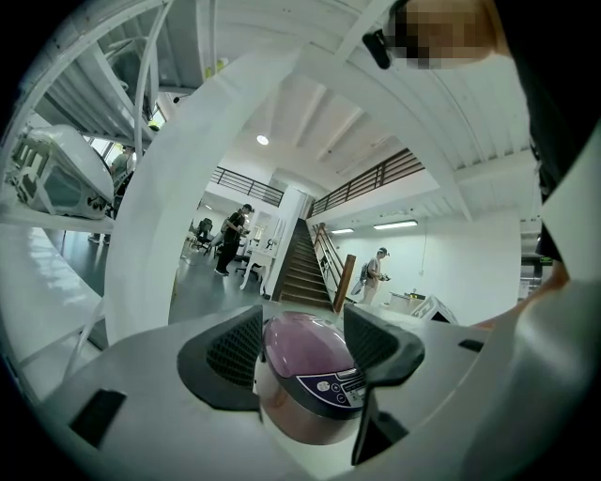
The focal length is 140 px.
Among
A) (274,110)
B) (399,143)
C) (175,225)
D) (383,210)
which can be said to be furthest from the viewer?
(274,110)

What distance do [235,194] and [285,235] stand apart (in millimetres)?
4711

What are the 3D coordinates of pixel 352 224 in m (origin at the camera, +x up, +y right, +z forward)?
(0.476, 1.735, 4.876)

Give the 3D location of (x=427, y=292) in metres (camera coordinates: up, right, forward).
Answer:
(-1.092, 2.480, 2.193)

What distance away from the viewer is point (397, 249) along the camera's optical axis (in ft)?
10.594

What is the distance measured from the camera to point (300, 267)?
11.898ft

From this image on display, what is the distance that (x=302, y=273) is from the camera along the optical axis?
3.444 meters

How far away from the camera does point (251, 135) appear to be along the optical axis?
6155 mm

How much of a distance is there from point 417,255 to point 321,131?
6115mm

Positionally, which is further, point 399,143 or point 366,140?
point 366,140

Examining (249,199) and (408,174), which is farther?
(249,199)

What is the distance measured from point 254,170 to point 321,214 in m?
4.124

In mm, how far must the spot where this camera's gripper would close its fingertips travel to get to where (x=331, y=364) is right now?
222

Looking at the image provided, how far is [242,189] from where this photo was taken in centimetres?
616.8

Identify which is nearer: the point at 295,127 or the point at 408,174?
the point at 408,174

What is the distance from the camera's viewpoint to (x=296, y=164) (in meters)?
7.002

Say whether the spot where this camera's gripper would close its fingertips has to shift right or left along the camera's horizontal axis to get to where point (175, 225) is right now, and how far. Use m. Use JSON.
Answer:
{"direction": "left", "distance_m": 0.531}

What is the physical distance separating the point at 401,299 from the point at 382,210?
193.6 centimetres

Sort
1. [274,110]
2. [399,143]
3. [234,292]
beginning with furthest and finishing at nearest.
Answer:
[274,110], [399,143], [234,292]

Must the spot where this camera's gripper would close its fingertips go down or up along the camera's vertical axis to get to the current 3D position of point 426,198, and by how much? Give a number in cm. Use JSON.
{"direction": "up", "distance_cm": 71.7}

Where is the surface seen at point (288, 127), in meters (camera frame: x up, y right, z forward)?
(5.201, -0.710, 5.596)

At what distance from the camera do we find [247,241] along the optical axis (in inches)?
209.48

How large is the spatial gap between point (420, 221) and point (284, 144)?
710.5 cm

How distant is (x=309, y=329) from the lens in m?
0.321

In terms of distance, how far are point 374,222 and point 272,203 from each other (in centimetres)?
473.4

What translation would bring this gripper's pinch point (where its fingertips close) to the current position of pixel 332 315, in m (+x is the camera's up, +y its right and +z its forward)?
(-1.439, 0.552, 2.403)

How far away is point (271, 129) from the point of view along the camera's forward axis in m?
5.879
